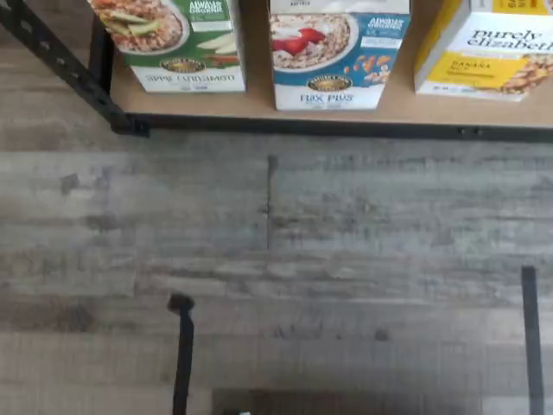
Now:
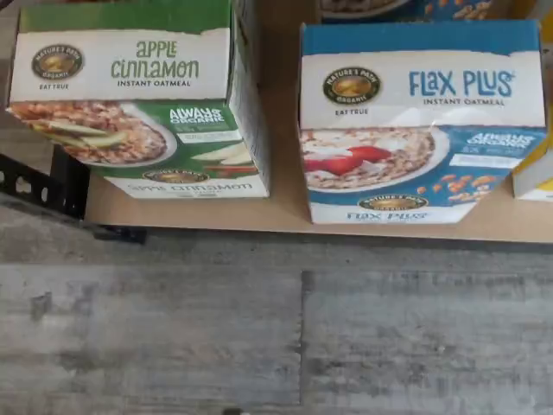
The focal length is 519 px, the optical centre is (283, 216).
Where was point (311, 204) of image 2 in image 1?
[276, 86]
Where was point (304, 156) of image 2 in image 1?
[272, 36]
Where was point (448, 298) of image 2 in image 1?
[373, 173]
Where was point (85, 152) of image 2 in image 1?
[127, 40]
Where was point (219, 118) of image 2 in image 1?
[220, 9]
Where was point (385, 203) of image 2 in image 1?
[325, 84]
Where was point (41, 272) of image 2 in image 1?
[68, 158]
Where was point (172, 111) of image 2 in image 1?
[191, 2]
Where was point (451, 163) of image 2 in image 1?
[361, 45]
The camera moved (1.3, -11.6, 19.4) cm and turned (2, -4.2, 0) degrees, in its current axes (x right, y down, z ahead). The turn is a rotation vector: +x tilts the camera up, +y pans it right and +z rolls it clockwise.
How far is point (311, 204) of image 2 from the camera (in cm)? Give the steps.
In image 1: (276, 86)
Lens distortion: small
Corrected for the turn = (276, 86) rotated by (-2, 4.2, 0) degrees = (314, 105)
Shift in y = 105 - 204 = -99 px
Pixels from centre = 105 - 216 = -111 px
Depth = (focal length × move down - pixels from centre × move ahead) / shift = (519 × (-11.6) - (-111) × 19.4) / (-99) = (-6020.4 - (-2153.4)) / (-99) = -3867 / (-99) = 39.1 cm
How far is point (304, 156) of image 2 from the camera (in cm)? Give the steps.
In image 1: (272, 36)
Lens distortion: small
Corrected for the turn = (272, 36) rotated by (-2, 4.2, 0) degrees = (310, 56)
Shift in y = 56 - 156 = -100 px
Pixels from centre = 56 - 216 = -160 px
Depth = (focal length × move down - pixels from centre × move ahead) / shift = (519 × (-11.6) - (-160) × 19.4) / (-100) = (-6020.4 - (-3104)) / (-100) = -2916.4 / (-100) = 29.2 cm
